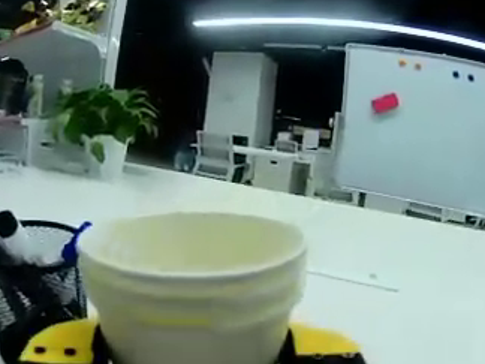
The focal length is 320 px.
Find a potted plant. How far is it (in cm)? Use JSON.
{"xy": [99, 119], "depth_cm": 90.7}
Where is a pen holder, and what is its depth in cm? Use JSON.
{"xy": [32, 298], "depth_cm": 16.8}
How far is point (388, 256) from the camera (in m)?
0.497
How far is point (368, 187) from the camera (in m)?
1.093
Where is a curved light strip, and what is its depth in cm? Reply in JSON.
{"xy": [388, 29], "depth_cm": 305.3}
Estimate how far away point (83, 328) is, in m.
0.088
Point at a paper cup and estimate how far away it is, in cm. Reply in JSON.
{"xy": [192, 291], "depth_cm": 6.1}
